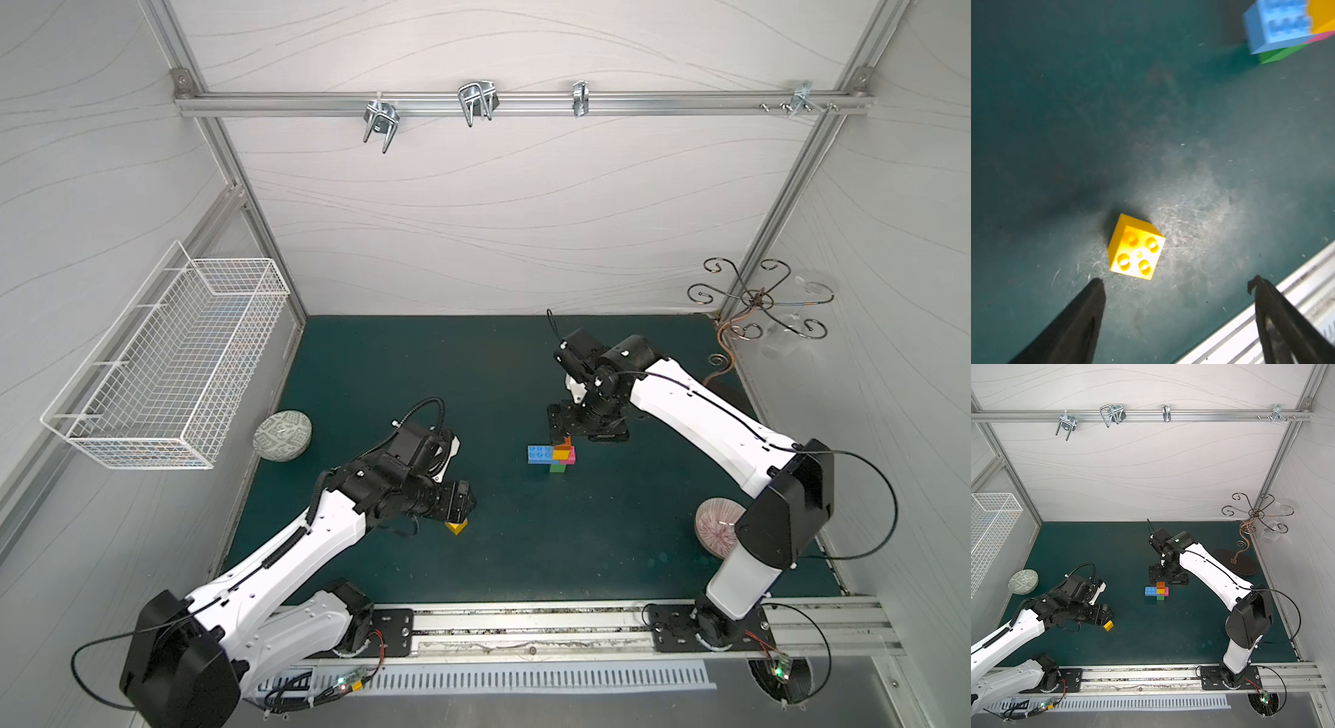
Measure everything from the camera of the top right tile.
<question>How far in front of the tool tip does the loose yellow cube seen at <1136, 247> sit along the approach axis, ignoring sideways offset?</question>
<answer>45mm</answer>
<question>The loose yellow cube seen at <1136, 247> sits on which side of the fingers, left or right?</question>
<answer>left</answer>
